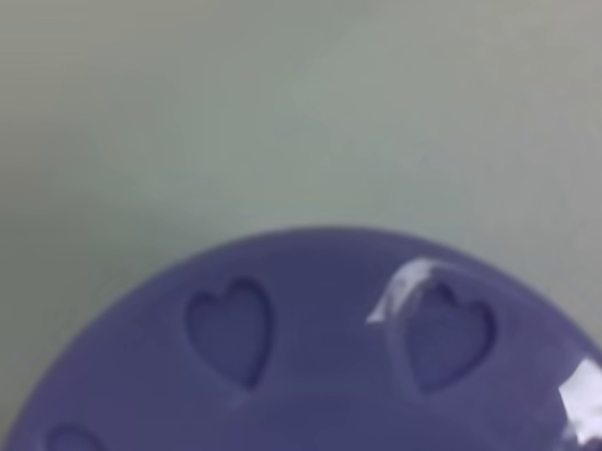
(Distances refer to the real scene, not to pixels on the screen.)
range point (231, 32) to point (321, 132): 22 mm
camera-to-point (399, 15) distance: 143 mm
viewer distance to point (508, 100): 141 mm
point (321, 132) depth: 142 mm
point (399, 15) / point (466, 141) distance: 23 mm
